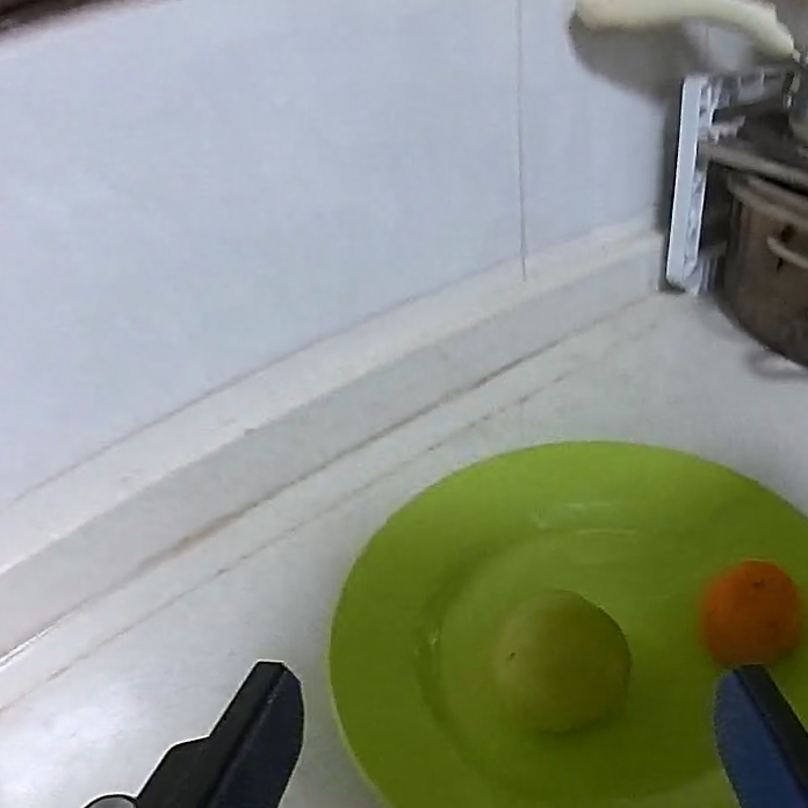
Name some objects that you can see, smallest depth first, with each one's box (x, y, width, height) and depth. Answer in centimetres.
1. green round fruit: [491, 591, 141, 142]; 23.1 cm
2. orange fruit: [700, 560, 106, 108]; 25.6 cm

